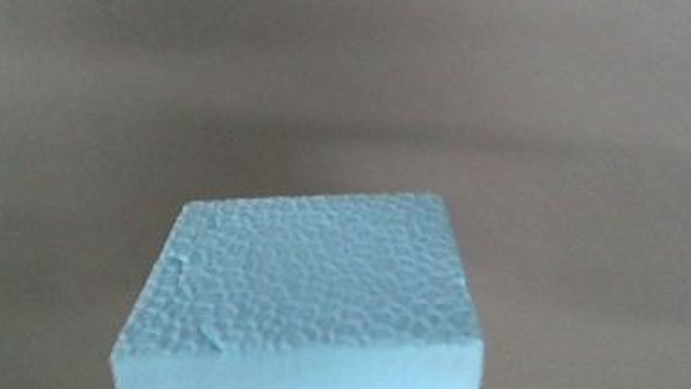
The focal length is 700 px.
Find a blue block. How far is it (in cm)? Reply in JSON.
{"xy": [299, 348], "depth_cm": 10.5}
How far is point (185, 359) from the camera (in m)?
0.11
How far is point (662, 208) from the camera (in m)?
0.26
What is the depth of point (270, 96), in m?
0.26
